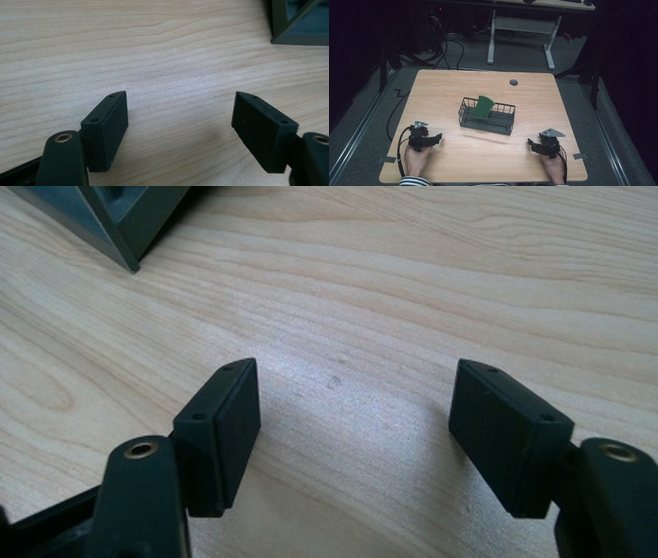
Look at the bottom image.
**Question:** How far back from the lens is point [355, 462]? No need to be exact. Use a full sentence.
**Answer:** Seen from the camera, point [355, 462] lies at a depth of 0.10m.

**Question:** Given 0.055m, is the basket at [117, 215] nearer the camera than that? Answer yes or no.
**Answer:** no

